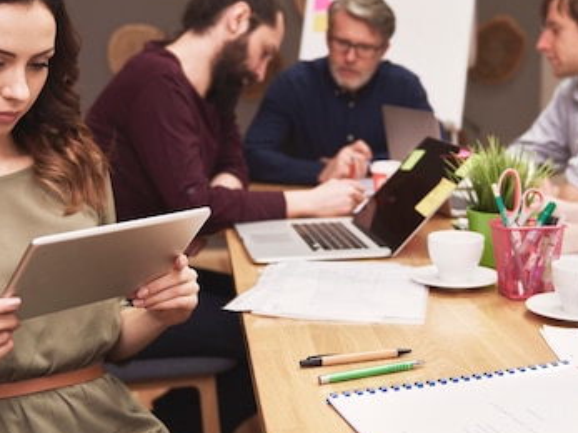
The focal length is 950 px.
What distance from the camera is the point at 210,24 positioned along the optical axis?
222cm

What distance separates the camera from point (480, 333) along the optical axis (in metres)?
1.22

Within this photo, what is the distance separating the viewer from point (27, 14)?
4.22ft

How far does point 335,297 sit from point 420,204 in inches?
13.2

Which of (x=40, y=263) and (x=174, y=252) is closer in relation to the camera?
(x=40, y=263)

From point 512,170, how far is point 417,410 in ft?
1.84

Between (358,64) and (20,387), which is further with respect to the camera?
(358,64)

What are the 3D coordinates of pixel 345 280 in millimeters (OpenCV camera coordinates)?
(89, 101, 1490)

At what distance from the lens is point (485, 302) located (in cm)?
136

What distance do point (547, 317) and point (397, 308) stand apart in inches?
8.1

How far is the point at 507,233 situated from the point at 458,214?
62cm

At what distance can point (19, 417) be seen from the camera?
1.25 m

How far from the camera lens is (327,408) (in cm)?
101

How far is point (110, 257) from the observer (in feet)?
3.59

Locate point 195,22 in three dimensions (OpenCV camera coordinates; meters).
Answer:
(-0.22, -0.46, 2.24)

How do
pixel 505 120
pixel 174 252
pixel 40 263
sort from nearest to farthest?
pixel 40 263
pixel 174 252
pixel 505 120

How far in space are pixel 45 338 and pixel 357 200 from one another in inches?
35.6

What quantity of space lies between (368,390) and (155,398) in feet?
5.29

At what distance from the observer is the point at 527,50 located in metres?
4.39

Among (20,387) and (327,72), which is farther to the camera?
(327,72)

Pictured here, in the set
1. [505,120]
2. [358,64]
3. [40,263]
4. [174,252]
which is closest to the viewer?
[40,263]

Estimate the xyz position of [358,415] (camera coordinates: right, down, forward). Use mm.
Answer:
(72, 204, 974)

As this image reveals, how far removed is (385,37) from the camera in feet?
9.28
